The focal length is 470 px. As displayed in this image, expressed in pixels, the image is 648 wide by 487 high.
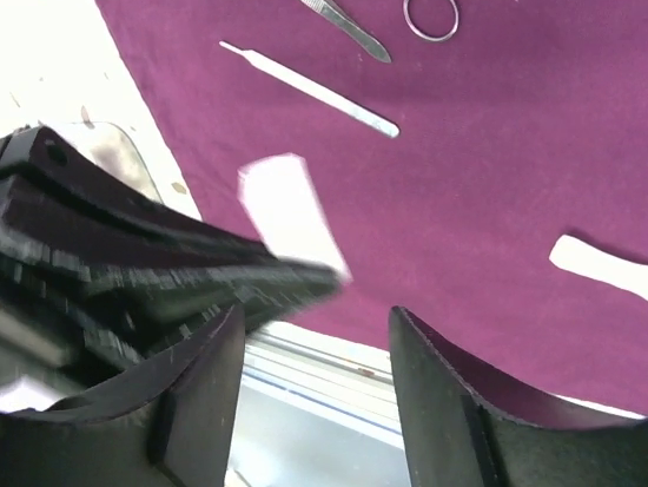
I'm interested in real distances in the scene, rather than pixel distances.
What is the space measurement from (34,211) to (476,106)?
0.196m

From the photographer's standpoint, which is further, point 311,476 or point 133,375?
point 311,476

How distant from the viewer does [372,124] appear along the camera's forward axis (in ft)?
0.879

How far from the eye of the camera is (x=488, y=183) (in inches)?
9.94

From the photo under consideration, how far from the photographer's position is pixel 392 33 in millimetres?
232

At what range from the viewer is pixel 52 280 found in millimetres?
137

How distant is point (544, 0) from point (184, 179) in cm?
29.6

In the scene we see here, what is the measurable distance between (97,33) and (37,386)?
29.6 cm

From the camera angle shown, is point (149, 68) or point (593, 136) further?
point (149, 68)

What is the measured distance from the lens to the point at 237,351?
13.3 centimetres

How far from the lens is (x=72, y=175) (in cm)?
14.9

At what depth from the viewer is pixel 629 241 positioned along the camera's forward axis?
0.230 metres

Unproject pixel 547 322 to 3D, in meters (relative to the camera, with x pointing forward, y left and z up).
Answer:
(0.285, -0.138, -0.049)

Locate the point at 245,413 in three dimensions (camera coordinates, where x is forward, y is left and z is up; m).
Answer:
(0.664, 0.114, -0.247)

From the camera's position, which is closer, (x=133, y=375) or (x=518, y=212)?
(x=133, y=375)

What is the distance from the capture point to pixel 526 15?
0.198m

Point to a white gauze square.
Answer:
(288, 210)
